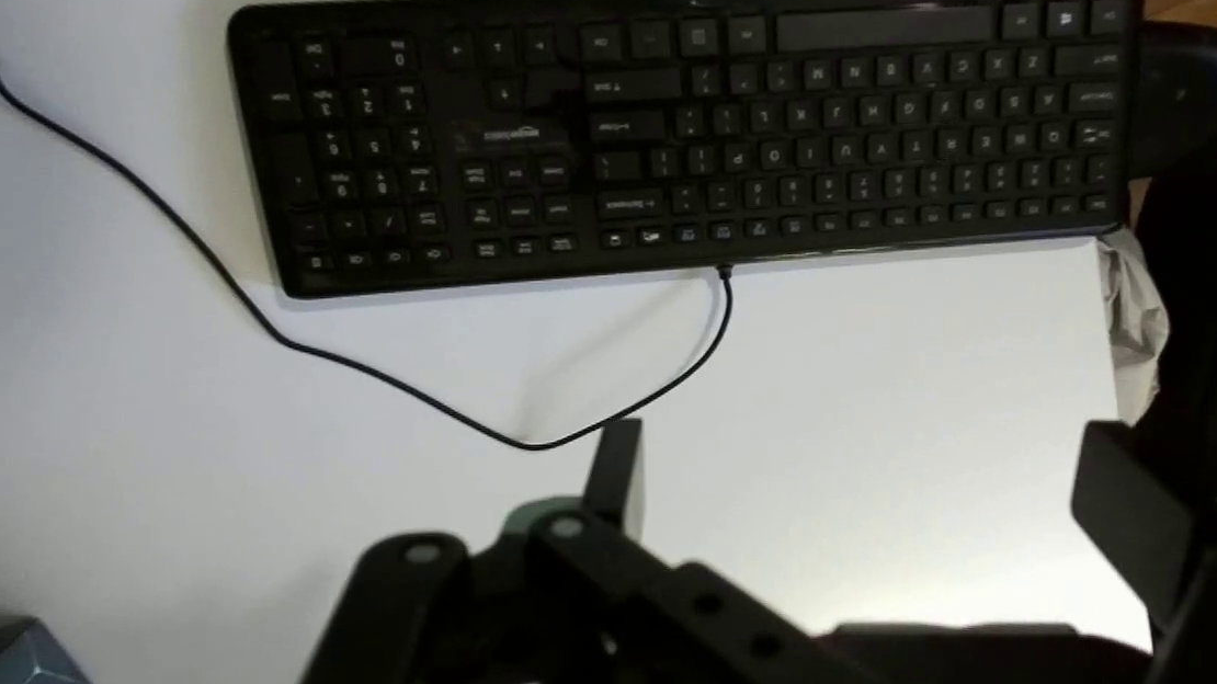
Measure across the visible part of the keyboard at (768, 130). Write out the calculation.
Real size ≈ 45.5 cm
Edges: (247, 153), (1135, 114)
Size in the image = √((1135 - 247)² + (153 - 114)²) = 889 px
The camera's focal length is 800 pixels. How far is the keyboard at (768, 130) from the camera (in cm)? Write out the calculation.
Depth = focal length × real size / size in the image = 800 × 45.5 / 889 = 40.9 cm
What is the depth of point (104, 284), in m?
0.41
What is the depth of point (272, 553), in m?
0.48
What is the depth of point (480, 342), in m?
0.45
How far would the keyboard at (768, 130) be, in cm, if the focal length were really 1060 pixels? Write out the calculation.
Depth = focal length × real size / size in the image = 1060 × 45.5 / 889 = 54.3 cm
